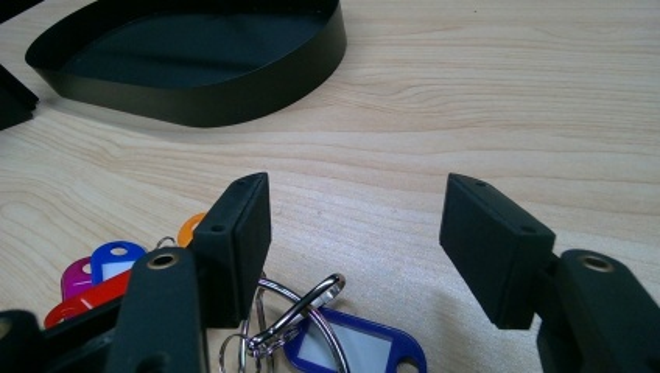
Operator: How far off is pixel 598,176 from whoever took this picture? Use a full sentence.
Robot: Pixel 598,176 sits 5.4 inches from the camera.
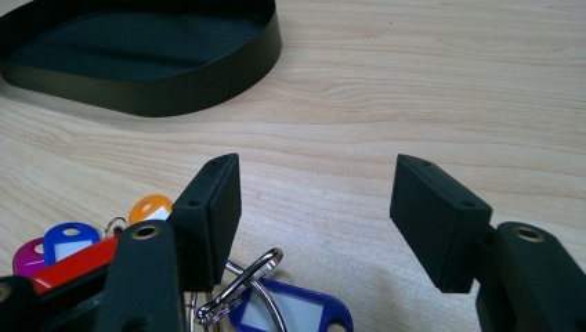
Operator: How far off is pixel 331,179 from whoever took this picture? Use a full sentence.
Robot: Pixel 331,179 sits 6.1 inches from the camera.
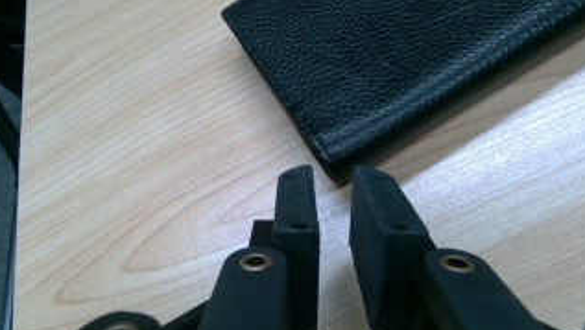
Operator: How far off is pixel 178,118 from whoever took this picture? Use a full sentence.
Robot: Pixel 178,118 sits 6.8 inches from the camera.
